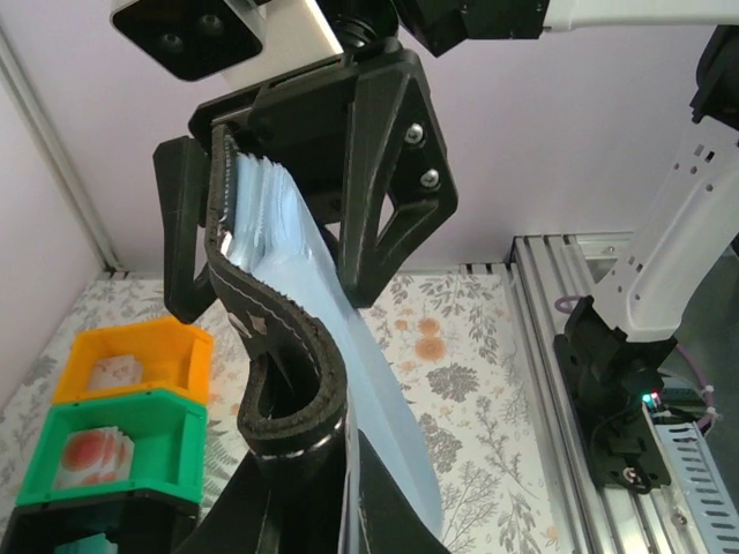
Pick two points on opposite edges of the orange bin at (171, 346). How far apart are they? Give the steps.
Actual span ≈ 18.3 cm
Edge pixels: (68, 360), (209, 361)
Span in pixels = sqrt((209 - 68)^2 + (361 - 360)^2) = 141 px
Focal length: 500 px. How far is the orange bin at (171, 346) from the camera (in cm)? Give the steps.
Distance from the camera = focal length * actual span / span in pixels = 500 * 18.3 / 141 = 64.9 cm
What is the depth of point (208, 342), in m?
0.702
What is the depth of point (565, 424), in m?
0.563
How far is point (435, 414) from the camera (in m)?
0.598
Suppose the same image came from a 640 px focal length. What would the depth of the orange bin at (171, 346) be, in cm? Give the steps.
Distance from the camera = focal length * actual span / span in pixels = 640 * 18.3 / 141 = 83.1 cm
